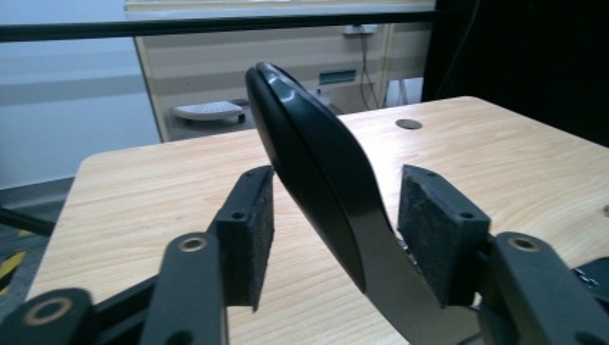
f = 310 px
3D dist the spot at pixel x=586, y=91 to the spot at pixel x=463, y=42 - 0.479 metres
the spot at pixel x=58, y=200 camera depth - 1.375 metres
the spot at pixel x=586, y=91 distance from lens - 1.129 metres
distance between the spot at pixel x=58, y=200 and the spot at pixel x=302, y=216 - 1.492 metres
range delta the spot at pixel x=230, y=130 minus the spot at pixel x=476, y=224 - 1.835 metres
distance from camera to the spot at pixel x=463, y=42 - 1.326 metres
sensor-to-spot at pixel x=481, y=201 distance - 0.390 metres
